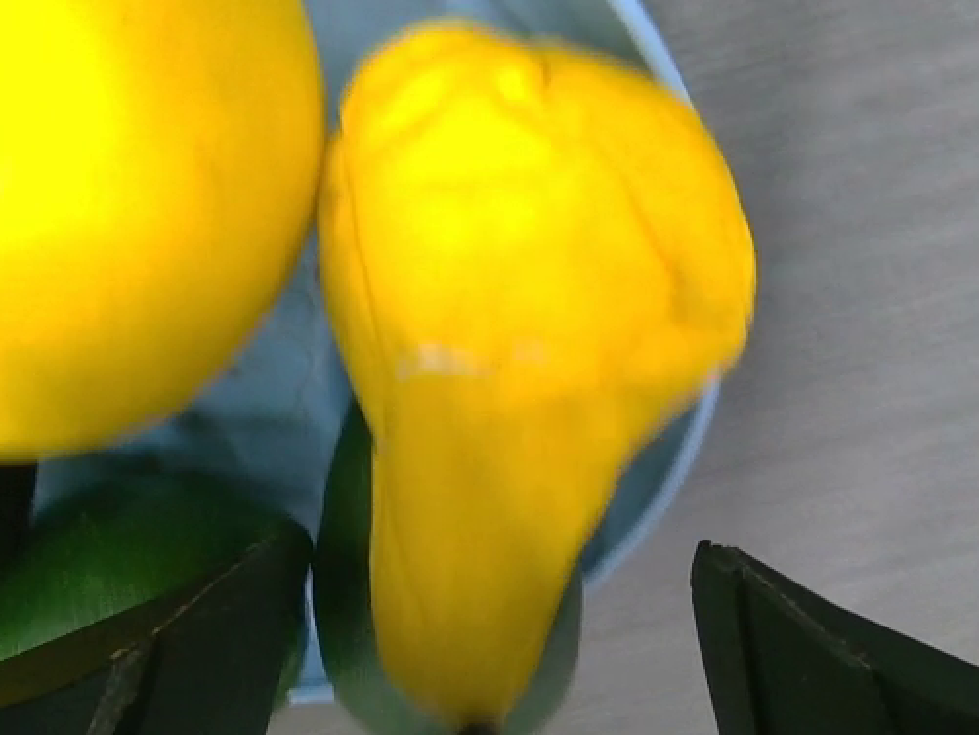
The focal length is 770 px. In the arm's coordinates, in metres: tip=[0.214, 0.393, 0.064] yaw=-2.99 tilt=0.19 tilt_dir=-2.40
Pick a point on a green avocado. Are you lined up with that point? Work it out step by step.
Green avocado: pixel (94, 567)
Where the gripper would land: (464, 407)
Error right in the image: about -0.071 m
Error up in the image: about 0.012 m (as if seen from straight overhead; perspective puts the point's pixel below the landing spot)
Image right, in the arm's axes = (cos(yaw), sin(yaw)) = (cos(-2.99), sin(-2.99)) = (-0.989, -0.151)
Image up, in the arm's axes = (-sin(yaw), cos(yaw)) = (0.151, -0.989)
Move = error right * image right + error up * image up = -0.071 * (-0.989, -0.151) + 0.012 * (0.151, -0.989) = (0.072, -0.001) m
Target = tip + move = (0.214, 0.393) + (0.072, -0.001) = (0.286, 0.392) m
Length of the move = sqrt(0.072^2 + (-0.001)^2) = 0.072 m
Lined up (within 0.02 m)? 0.072 >= 0.02, so no
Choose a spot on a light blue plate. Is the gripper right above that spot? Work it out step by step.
Light blue plate: pixel (671, 460)
Where the gripper would land: (464, 407)
Error right in the image: about 0.041 m
Error up in the image: about 0.007 m (as if seen from straight overhead; perspective puts the point's pixel below the landing spot)
Image right, in the arm's axes = (cos(yaw), sin(yaw)) = (cos(-2.99), sin(-2.99)) = (-0.989, -0.151)
Image up, in the arm's axes = (-sin(yaw), cos(yaw)) = (0.151, -0.989)
Move = error right * image right + error up * image up = 0.041 * (-0.989, -0.151) + 0.007 * (0.151, -0.989) = (-0.039, -0.013) m
Target = tip + move = (0.214, 0.393) + (-0.039, -0.013) = (0.175, 0.380) m
Length of the move = sqrt((-0.039)^2 + (-0.013)^2) = 0.041 m
Lined up (within 0.02 m)? 0.041 >= 0.02, so no
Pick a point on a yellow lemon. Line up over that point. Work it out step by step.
Yellow lemon: pixel (65, 216)
Where the gripper would land: (464, 407)
Error right in the image: about -0.043 m
Error up in the image: about 0.085 m
Image right, in the arm's axes = (cos(yaw), sin(yaw)) = (cos(-2.99), sin(-2.99)) = (-0.989, -0.151)
Image up, in the arm's axes = (-sin(yaw), cos(yaw)) = (0.151, -0.989)
Move = error right * image right + error up * image up = -0.043 * (-0.989, -0.151) + 0.085 * (0.151, -0.989) = (0.055, -0.078) m
Target = tip + move = (0.214, 0.393) + (0.055, -0.078) = (0.269, 0.315) m
Length of the move = sqrt(0.055^2 + (-0.078)^2) = 0.095 m
Already lined up (within 0.02 m)? 0.095 >= 0.02, so no
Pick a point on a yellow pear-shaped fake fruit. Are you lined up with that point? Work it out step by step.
Yellow pear-shaped fake fruit: pixel (524, 333)
Where the gripper would land: (464, 407)
Error right in the image: about 0.000 m
Error up in the image: about 0.069 m
Image right, in the arm's axes = (cos(yaw), sin(yaw)) = (cos(-2.99), sin(-2.99)) = (-0.989, -0.151)
Image up, in the arm's axes = (-sin(yaw), cos(yaw)) = (0.151, -0.989)
Move = error right * image right + error up * image up = 0.000 * (-0.989, -0.151) + 0.069 * (0.151, -0.989) = (0.010, -0.068) m
Target = tip + move = (0.214, 0.393) + (0.010, -0.068) = (0.224, 0.325) m
Length of the move = sqrt(0.010^2 + (-0.068)^2) = 0.069 m
Lined up (within 0.02 m)? 0.069 >= 0.02, so no
